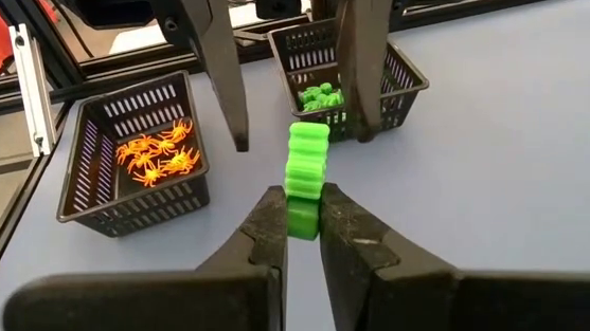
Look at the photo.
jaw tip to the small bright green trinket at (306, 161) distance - 2 cm
